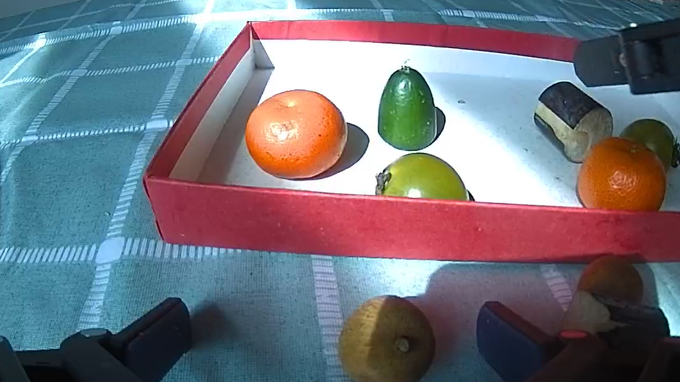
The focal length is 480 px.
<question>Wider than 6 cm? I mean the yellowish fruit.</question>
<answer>no</answer>
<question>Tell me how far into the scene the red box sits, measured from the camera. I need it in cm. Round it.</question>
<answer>17 cm</answer>
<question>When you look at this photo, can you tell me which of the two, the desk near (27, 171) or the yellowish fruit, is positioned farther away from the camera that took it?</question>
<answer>the desk</answer>
